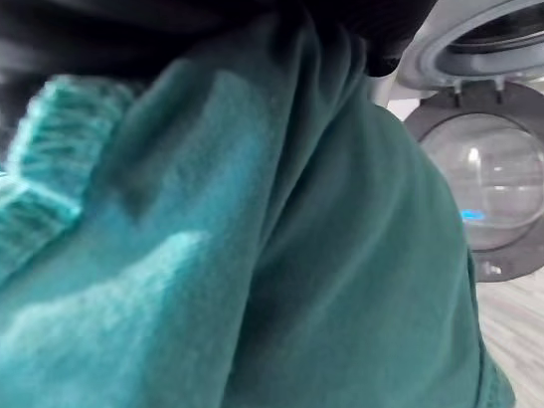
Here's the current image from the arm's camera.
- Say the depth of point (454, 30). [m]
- 0.366 meters
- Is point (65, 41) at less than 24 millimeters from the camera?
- no
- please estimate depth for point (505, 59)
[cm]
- 51.8 centimeters
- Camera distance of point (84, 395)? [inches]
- 1.5 inches
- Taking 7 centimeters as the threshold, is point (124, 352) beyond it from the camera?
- no
